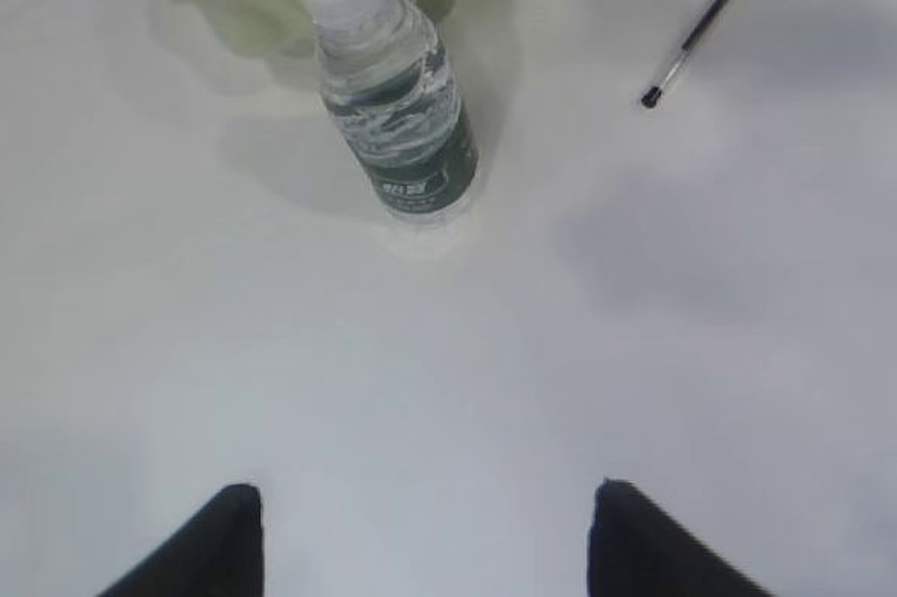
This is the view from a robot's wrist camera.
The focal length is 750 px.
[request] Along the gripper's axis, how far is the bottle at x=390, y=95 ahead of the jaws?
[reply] 219 millimeters
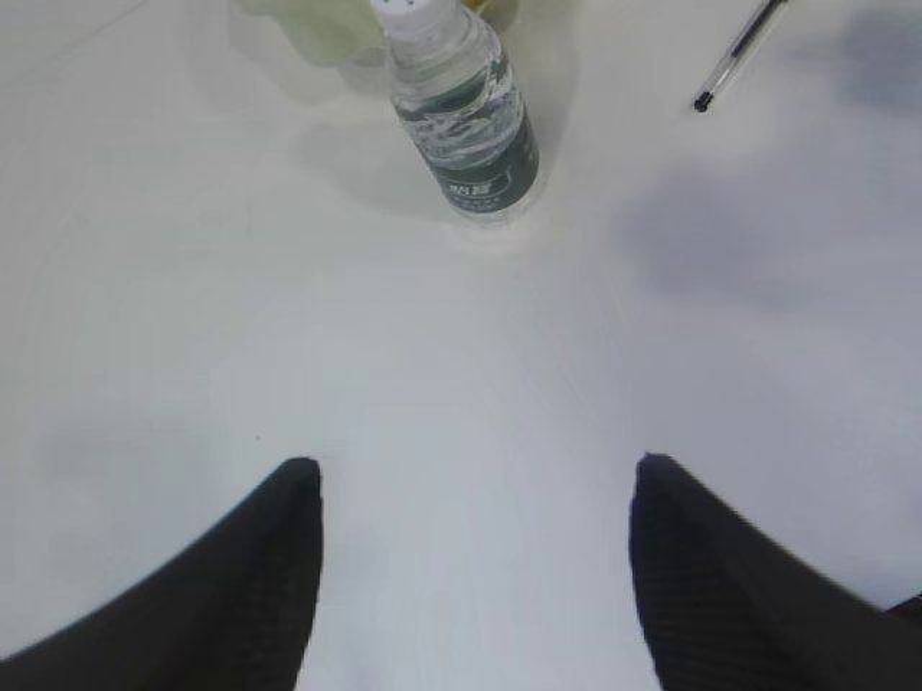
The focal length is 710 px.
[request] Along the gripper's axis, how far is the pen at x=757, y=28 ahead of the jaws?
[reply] 353 millimeters
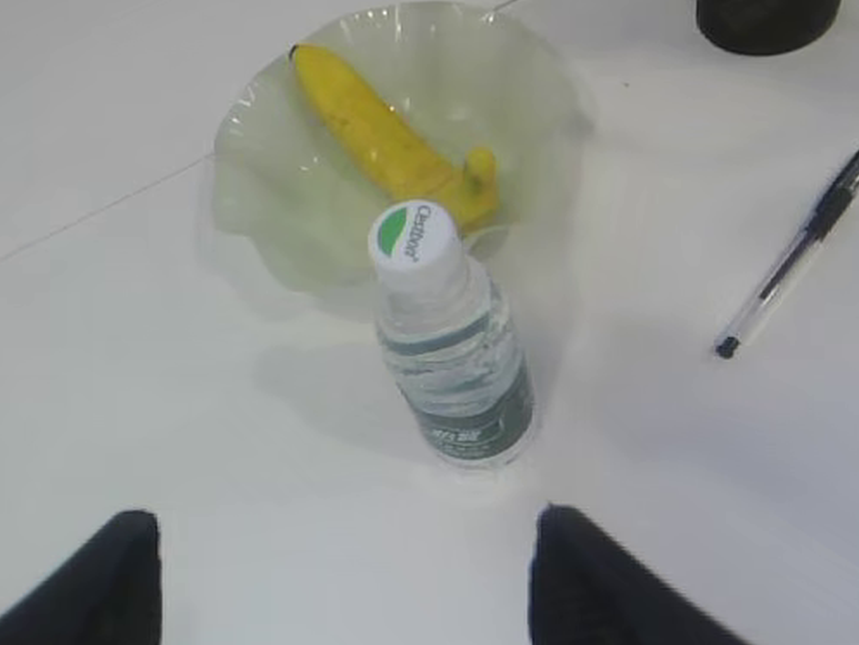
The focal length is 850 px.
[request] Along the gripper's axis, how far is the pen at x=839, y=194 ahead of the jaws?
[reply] 350 millimeters
